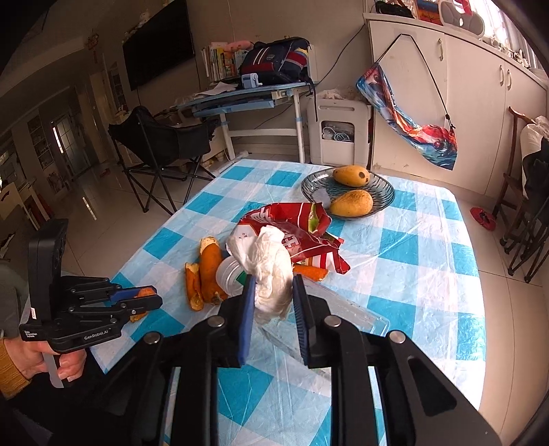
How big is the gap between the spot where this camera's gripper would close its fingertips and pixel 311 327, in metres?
0.06

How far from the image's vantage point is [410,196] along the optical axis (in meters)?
0.31

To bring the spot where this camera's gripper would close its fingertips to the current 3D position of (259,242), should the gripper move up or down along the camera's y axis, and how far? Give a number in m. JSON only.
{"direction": "up", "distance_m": 0.029}

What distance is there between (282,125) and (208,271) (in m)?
1.38

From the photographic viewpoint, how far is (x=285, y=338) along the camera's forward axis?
13.6 cm

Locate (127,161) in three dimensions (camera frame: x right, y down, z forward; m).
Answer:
(-1.915, -0.894, 2.158)

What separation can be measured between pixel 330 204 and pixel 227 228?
155 mm

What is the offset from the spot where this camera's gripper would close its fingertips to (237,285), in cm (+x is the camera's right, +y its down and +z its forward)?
(-3.3, 1.2, 5.2)

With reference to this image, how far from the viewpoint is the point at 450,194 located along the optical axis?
296 mm

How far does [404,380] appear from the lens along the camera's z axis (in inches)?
1.63

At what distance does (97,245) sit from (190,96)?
119.6 centimetres

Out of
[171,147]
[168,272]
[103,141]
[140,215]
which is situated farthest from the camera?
[103,141]

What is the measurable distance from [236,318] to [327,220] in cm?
11.7

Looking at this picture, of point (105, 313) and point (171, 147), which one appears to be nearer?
point (105, 313)

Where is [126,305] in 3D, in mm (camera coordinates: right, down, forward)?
(-151, 77, 167)

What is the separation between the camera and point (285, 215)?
0.19 metres

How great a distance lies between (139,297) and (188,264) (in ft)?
0.25

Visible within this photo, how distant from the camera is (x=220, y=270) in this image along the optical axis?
0.650ft

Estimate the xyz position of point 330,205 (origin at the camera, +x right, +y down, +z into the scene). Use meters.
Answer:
(0.081, -0.036, 0.293)

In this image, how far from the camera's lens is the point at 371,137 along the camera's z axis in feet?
3.33

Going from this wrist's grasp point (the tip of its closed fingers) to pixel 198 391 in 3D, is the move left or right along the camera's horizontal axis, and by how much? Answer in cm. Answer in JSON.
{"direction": "left", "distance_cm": 2.1}

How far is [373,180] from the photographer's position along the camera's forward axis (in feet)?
1.10

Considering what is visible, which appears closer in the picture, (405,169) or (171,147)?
(171,147)

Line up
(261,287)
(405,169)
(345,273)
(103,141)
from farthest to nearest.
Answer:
(103,141), (405,169), (345,273), (261,287)

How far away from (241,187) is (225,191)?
30 mm

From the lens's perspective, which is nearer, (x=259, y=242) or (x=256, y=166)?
(x=259, y=242)

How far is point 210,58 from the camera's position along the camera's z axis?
1062 mm
